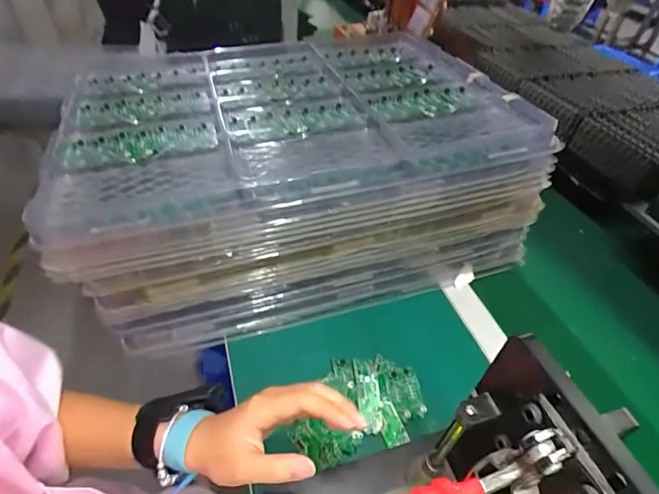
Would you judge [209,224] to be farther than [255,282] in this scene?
No

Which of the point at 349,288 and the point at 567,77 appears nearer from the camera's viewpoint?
the point at 349,288

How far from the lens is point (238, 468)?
300 mm

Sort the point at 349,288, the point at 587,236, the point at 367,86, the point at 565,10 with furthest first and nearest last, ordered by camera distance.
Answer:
the point at 565,10 → the point at 587,236 → the point at 367,86 → the point at 349,288

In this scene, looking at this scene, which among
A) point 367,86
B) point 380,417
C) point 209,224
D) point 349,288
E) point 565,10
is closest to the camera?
point 209,224

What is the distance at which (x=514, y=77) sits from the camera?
2.920 feet

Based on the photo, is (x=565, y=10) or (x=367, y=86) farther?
(x=565, y=10)

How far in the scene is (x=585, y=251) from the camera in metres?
0.706

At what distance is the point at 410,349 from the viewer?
1.909 ft

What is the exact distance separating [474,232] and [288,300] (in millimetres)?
256

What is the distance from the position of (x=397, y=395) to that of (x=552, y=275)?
1.497ft

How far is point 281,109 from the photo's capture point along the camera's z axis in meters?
0.539

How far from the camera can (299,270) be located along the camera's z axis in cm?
47.0

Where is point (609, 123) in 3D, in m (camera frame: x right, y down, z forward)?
(0.525, -0.232, 0.770)

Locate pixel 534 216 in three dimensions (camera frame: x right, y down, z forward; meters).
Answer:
(0.277, -0.041, 0.554)

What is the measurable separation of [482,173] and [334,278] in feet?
0.674

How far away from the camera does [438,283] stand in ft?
1.883

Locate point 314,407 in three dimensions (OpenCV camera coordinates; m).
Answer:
(-0.011, 0.117, 0.300)

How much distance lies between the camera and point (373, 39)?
744 mm

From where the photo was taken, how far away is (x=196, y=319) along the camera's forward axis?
0.461 meters

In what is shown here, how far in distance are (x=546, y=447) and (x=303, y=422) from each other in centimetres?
28.6

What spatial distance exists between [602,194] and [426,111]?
45.9 centimetres

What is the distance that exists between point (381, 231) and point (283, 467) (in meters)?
0.265
